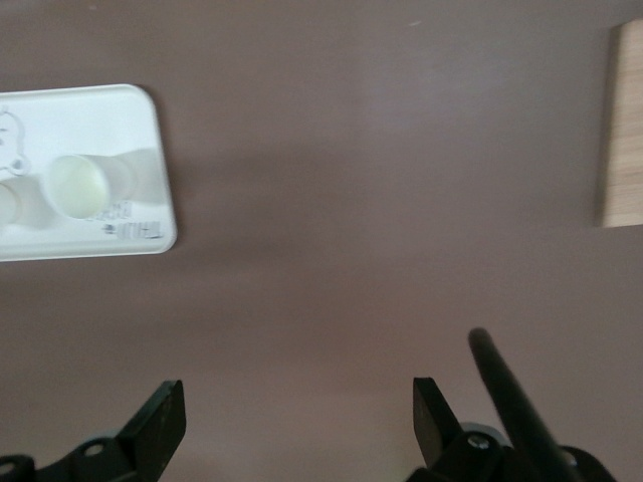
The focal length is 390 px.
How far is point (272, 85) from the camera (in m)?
0.479
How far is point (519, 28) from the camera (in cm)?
44.8
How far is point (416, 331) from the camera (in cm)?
56.5
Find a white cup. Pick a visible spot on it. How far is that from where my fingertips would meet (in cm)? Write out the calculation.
Where the fingertips would meet: pixel (298, 384), depth ~ 16.4 cm
White cup: pixel (83, 185), depth ~ 45.5 cm
Forward = object depth - fingertip depth = 45.5 - 16.4 = 29.1 cm
Right of the fingertips ~ -27.2 cm
Down from the fingertips ~ -12.7 cm
Total distance = sqrt(forward**2 + right**2 + down**2) = sqrt(29.1**2 + (-27.2)**2 + (-12.7)**2) = 41.8 cm
